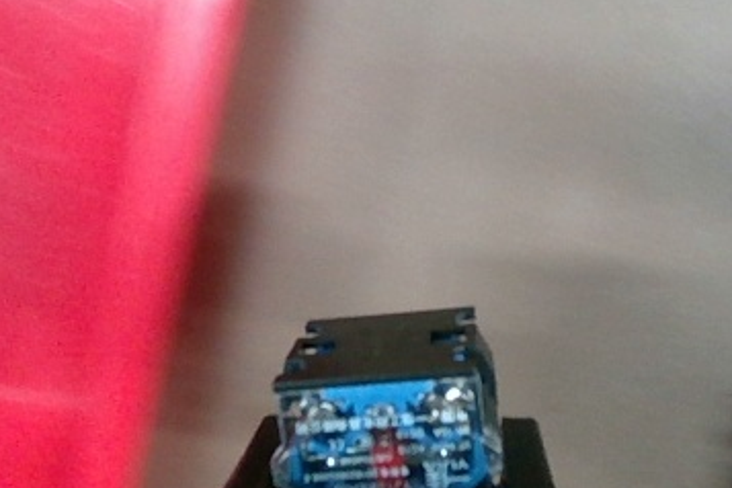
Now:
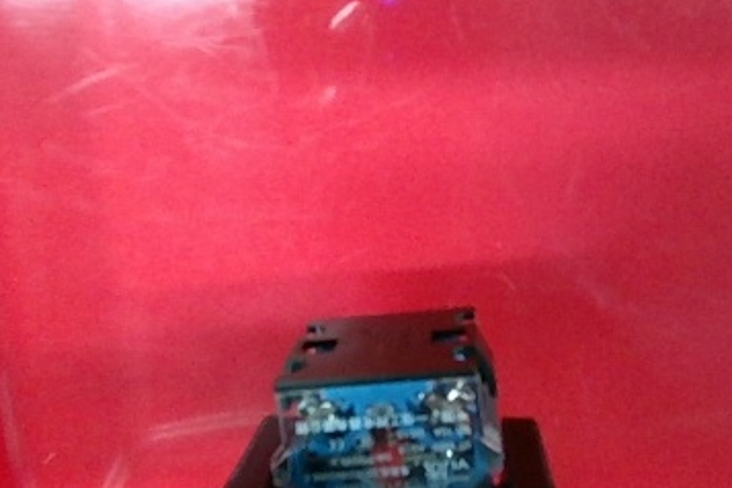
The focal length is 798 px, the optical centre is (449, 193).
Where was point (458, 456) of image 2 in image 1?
moved
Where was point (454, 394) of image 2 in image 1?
moved
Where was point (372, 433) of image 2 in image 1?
moved
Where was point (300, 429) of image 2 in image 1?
moved
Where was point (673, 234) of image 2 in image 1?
out of view
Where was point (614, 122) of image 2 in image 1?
out of view
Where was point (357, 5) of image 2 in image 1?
out of view
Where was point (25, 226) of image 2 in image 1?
out of view
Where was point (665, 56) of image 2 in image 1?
out of view
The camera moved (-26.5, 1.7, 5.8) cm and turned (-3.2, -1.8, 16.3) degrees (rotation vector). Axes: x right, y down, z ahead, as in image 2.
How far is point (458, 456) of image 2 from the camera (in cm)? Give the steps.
Same point in image 1: it moved, so can't triangulate
Depth by eye ≈ 12.6 cm
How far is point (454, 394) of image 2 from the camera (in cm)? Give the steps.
Same point in image 1: it moved, so can't triangulate
Depth by eye ≈ 12.5 cm
